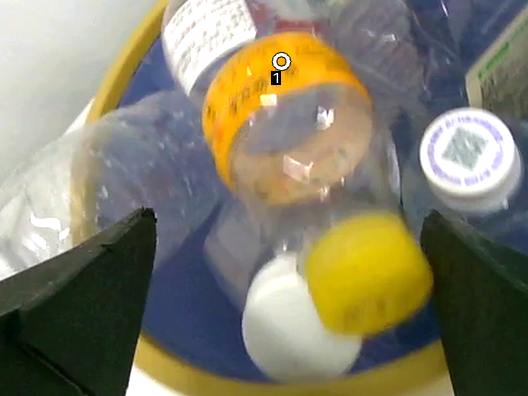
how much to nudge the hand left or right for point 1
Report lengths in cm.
0.2 cm left.
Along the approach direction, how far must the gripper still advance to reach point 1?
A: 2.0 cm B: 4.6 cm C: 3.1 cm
B
